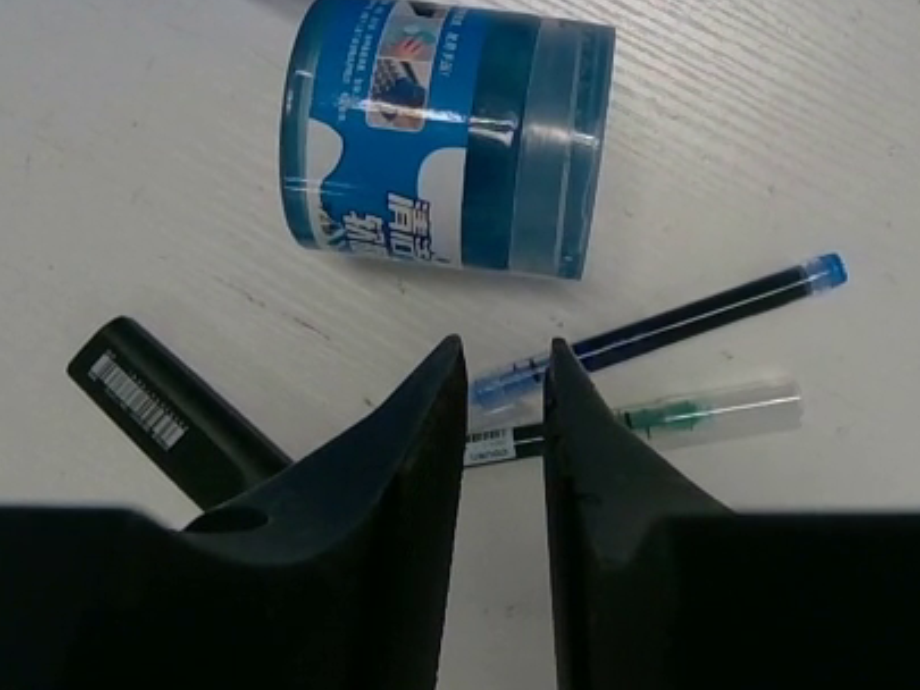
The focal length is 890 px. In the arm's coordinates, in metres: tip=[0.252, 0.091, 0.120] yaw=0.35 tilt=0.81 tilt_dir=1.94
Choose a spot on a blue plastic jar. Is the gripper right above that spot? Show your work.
Blue plastic jar: pixel (441, 132)
Going straight down, the gripper lands at: (529, 287)
Gap right in the image: about -0.016 m
Gap up in the image: about 0.040 m
Image right, in the arm's axes = (cos(yaw), sin(yaw)) = (cos(0.35), sin(0.35)) = (0.939, 0.343)
Image up, in the arm's axes = (-sin(yaw), cos(yaw)) = (-0.343, 0.939)
Move = gap right * image right + gap up * image up = -0.016 * (0.939, 0.343) + 0.040 * (-0.343, 0.939) = (-0.029, 0.032) m
Target = tip + move = (0.252, 0.091) + (-0.029, 0.032) = (0.223, 0.123) m
Distance to move = sqrt((-0.029)^2 + 0.032^2) = 0.043 m
Lined up (within 0.02 m)? 0.043 >= 0.02, so no
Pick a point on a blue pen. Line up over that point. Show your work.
Blue pen: pixel (503, 386)
Going straight down, the gripper lands at: (529, 287)
Gap right in the image: about -0.007 m
Gap up in the image: about -0.028 m
Image right, in the arm's axes = (cos(yaw), sin(yaw)) = (cos(0.35), sin(0.35)) = (0.939, 0.343)
Image up, in the arm's axes = (-sin(yaw), cos(yaw)) = (-0.343, 0.939)
Move = gap right * image right + gap up * image up = -0.007 * (0.939, 0.343) + (-0.028) * (-0.343, 0.939) = (0.003, -0.029) m
Target = tip + move = (0.252, 0.091) + (0.003, -0.029) = (0.255, 0.062) m
Distance to move = sqrt(0.003^2 + (-0.029)^2) = 0.029 m
Lined up before moving (within 0.02 m)? 0.029 >= 0.02, so no
